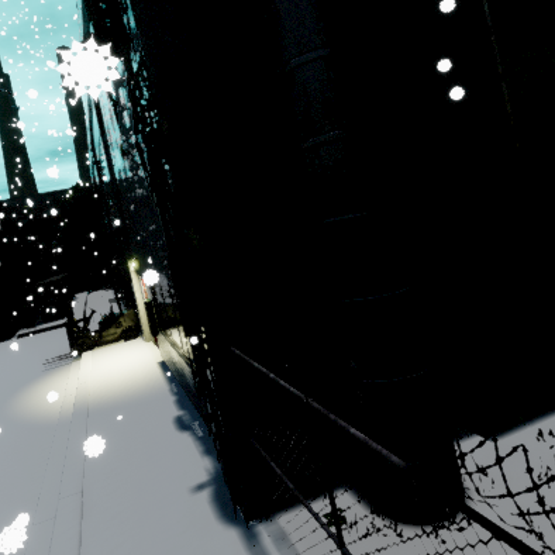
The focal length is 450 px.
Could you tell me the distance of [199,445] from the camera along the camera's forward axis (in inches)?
290

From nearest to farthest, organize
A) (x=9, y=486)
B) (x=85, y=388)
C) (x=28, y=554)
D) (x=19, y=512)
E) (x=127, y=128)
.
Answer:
(x=28, y=554) → (x=19, y=512) → (x=9, y=486) → (x=127, y=128) → (x=85, y=388)

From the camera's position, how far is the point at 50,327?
24.7 metres

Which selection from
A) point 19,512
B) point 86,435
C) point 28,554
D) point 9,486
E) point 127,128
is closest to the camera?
point 28,554

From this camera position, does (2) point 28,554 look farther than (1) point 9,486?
No

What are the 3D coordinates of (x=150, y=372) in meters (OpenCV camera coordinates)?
(-3.44, 2.47, 11.88)

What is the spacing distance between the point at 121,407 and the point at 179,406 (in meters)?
1.48

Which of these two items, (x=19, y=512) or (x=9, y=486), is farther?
(x=9, y=486)

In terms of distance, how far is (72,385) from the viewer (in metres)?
12.8

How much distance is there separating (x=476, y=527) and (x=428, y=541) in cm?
49

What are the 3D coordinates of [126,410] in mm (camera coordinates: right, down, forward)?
(-3244, 2760, 9472)

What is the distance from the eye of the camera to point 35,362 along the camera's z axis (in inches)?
673

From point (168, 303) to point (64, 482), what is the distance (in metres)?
4.25

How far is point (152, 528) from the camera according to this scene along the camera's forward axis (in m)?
5.52

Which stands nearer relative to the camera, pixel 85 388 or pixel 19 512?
pixel 19 512

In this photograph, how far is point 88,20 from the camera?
1144 centimetres

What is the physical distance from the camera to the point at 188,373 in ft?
28.9

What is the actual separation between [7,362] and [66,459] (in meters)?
13.2

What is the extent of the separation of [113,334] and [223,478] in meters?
11.2

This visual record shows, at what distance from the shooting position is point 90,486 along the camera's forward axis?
21.9ft

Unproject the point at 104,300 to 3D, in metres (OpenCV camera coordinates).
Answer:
(-13.00, 1.69, 32.44)

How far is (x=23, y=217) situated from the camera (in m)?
32.3

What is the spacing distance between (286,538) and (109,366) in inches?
381
